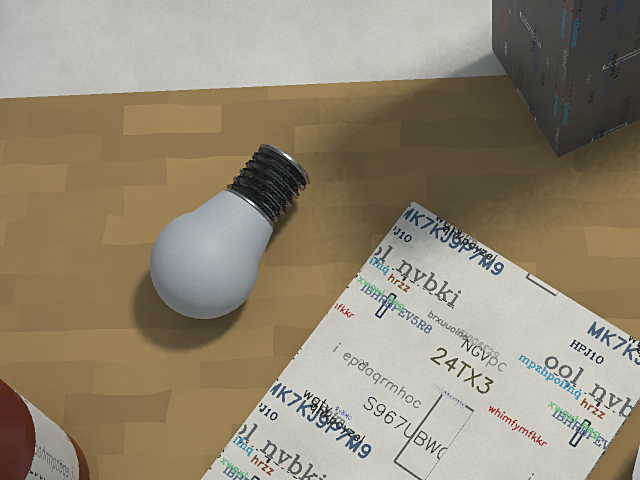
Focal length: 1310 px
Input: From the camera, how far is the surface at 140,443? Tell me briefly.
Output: About 517 millimeters.
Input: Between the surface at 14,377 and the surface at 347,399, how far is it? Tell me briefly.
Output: Straight line: 139 millimeters.
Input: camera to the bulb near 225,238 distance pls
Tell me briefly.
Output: About 503 millimeters from the camera.
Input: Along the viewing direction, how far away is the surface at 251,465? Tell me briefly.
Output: Close to 497 millimeters.
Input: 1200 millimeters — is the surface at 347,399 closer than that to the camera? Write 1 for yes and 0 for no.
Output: 1
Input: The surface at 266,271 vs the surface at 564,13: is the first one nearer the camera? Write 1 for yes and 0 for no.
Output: 0
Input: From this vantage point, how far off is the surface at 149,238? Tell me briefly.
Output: Maybe 550 millimeters.
